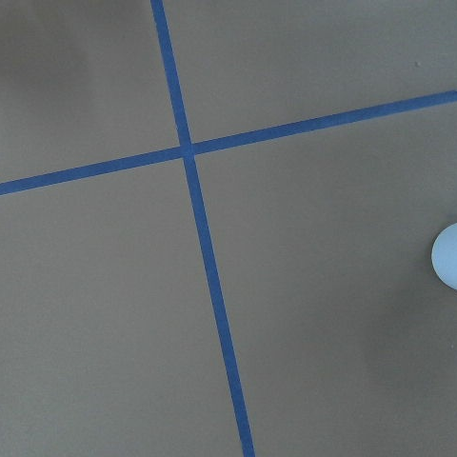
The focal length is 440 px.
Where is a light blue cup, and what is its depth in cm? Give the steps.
Position in the image: (451, 258)
Opposite edges: (449, 226), (449, 287)
Span in the image = 287 − 226 = 61 px
Physical span ≈ 5.0 cm
Depth = focal length × physical span / span in the image = 440 × 5.0 / 61 = 36.1 cm
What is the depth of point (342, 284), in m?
0.375
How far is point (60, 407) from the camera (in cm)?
38.0
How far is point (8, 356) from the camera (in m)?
0.381
